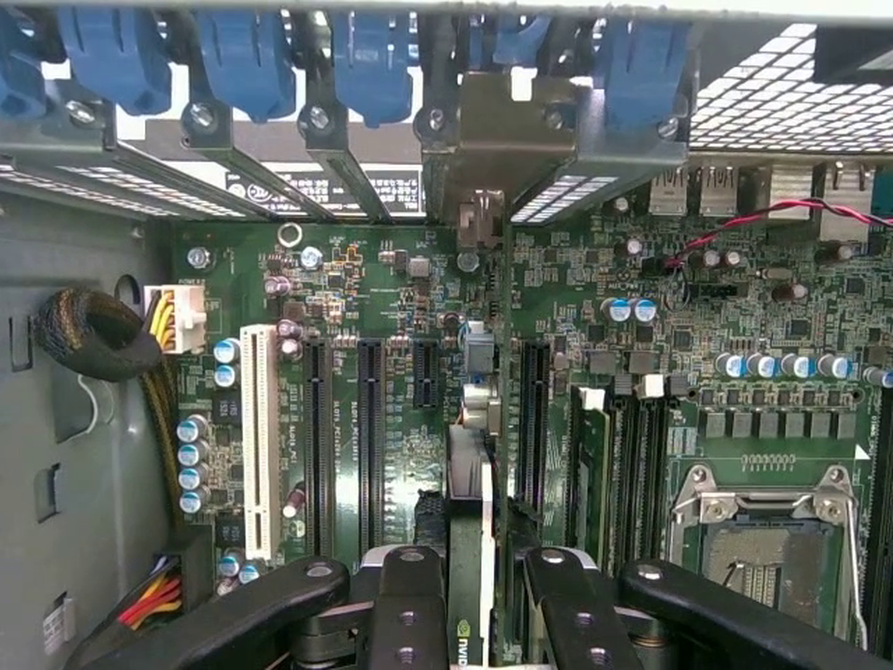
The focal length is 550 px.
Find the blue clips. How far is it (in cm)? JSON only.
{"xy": [377, 63], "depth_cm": 8.3}
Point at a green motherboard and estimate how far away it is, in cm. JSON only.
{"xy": [403, 419], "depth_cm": 21.2}
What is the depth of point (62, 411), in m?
0.16
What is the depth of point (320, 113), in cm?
9.4
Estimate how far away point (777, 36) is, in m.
0.09
